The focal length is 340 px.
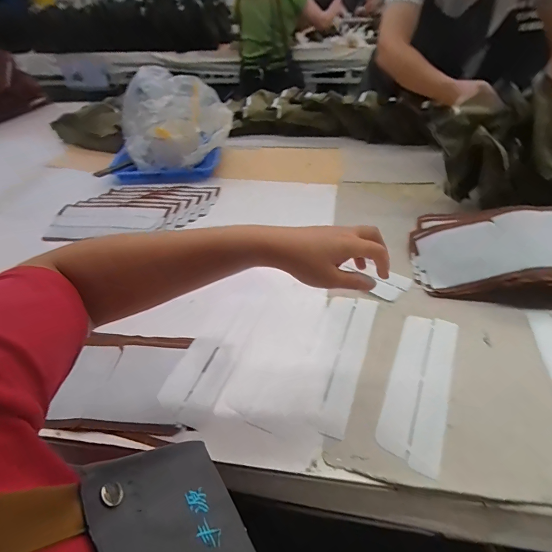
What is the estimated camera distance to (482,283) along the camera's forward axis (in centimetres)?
52.9

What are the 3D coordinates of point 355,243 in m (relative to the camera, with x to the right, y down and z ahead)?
(0.076, -0.031, 0.326)

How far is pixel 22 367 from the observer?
19.8cm

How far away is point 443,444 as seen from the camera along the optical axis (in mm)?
374

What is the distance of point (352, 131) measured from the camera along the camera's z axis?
1.024 metres

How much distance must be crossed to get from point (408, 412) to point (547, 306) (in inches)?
12.46

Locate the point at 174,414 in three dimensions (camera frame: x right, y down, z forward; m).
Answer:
(-0.121, 0.165, 0.406)

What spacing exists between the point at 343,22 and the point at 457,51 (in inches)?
57.33

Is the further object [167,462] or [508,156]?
[508,156]

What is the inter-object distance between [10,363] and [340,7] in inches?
99.55

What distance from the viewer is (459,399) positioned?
16.42 inches

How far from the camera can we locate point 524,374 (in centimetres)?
43.9

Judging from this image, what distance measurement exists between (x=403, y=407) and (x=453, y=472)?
0.259 feet

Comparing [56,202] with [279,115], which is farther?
[279,115]

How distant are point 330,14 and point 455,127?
1.834m

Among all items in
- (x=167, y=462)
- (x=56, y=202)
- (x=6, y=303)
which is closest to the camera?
(x=6, y=303)

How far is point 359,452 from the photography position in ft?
1.206

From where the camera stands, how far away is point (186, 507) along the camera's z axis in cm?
23.4

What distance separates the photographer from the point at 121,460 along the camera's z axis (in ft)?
0.743

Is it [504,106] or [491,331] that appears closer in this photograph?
[491,331]

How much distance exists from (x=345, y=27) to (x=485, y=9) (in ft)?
5.032

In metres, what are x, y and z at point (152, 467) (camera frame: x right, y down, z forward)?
(-0.087, 0.135, 0.239)

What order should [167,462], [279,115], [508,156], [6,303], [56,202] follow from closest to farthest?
[6,303] → [167,462] → [508,156] → [56,202] → [279,115]
